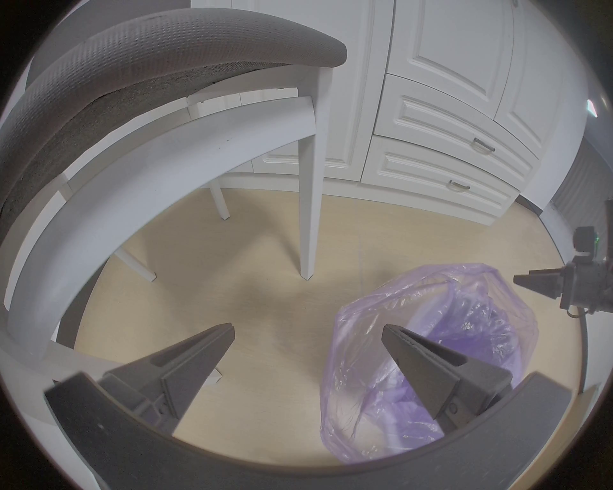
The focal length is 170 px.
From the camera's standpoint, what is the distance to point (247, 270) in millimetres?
444

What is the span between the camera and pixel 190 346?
0.189 feet

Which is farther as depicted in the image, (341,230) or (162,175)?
(341,230)

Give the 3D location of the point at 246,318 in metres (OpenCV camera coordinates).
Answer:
(-0.142, 0.174, 0.366)

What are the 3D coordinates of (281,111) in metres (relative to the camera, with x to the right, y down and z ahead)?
(-0.019, -0.106, 0.107)

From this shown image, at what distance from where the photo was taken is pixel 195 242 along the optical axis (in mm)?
497

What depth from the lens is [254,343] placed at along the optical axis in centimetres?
33.3

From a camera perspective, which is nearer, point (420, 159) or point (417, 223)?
point (420, 159)

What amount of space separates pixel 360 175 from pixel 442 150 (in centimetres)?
30.1

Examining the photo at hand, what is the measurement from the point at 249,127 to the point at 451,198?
78.5 centimetres

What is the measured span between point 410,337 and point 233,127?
6.17 inches

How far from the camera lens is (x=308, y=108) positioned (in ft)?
0.417

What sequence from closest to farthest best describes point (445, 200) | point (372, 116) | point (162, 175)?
1. point (162, 175)
2. point (372, 116)
3. point (445, 200)

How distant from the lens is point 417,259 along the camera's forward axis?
47.3 centimetres

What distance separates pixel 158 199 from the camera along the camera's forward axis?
6.8cm

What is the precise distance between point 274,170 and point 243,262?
0.352 metres

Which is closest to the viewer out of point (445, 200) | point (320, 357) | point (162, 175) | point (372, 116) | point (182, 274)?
point (162, 175)

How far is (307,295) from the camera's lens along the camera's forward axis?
0.407 metres

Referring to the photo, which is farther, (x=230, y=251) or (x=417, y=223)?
(x=417, y=223)

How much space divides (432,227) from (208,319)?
822 mm

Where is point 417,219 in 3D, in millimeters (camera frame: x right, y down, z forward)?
(450, -108, 585)

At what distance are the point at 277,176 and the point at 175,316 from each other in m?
0.576

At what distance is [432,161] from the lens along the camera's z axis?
43.8 centimetres
